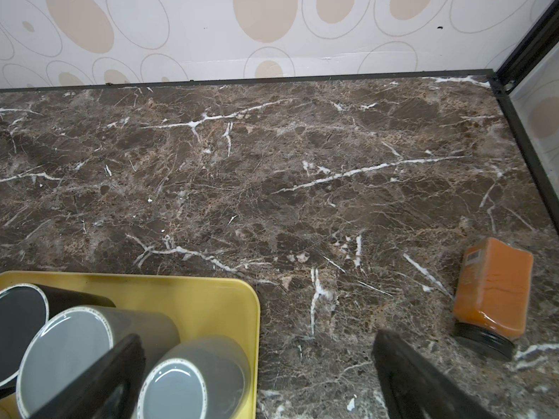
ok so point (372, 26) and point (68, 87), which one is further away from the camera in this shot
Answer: point (68, 87)
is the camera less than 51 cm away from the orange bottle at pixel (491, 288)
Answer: yes
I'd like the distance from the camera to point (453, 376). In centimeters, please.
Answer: roughly 25.7 cm
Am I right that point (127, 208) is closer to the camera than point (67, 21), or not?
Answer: yes
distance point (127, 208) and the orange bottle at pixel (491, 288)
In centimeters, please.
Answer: roughly 45.8 cm
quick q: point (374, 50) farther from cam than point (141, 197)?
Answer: yes
